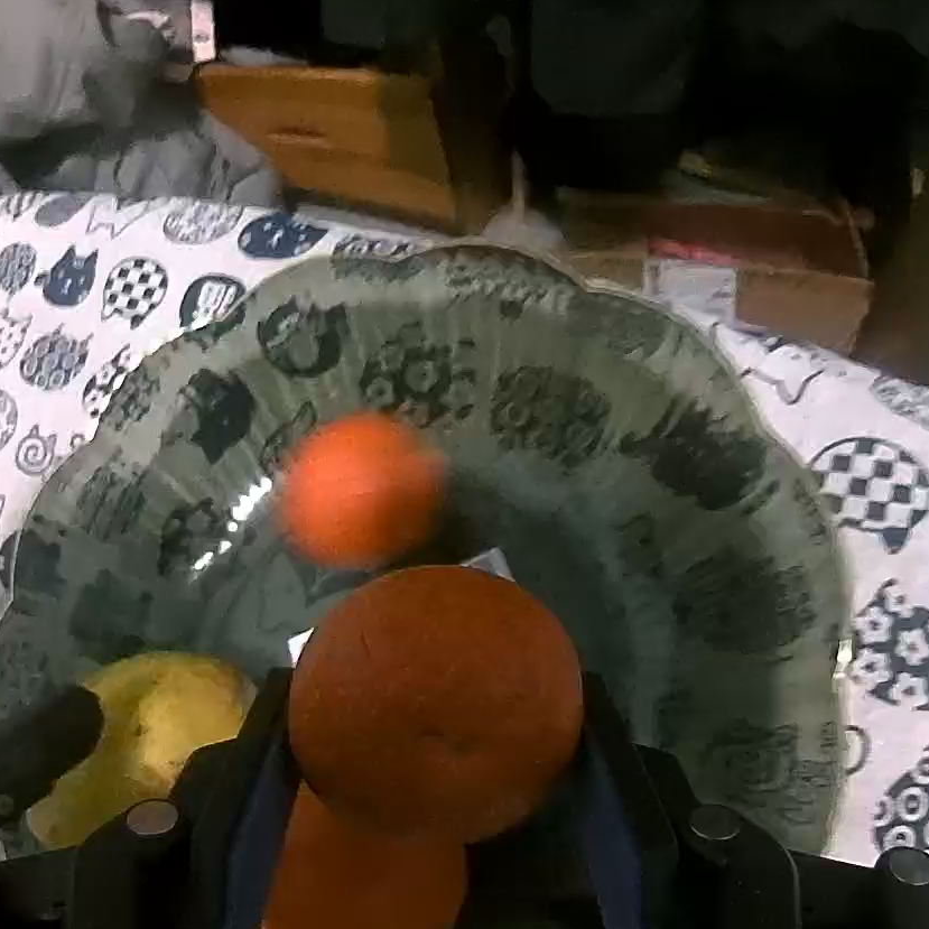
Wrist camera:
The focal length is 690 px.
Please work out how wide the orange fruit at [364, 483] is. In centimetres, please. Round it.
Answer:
I'd put it at 4 centimetres.
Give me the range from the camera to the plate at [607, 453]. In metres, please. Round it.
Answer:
Its depth is about 0.21 metres.
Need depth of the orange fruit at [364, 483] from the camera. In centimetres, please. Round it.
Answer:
18 centimetres or so.
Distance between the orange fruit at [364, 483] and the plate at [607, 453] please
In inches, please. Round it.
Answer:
Approximately 3 inches.
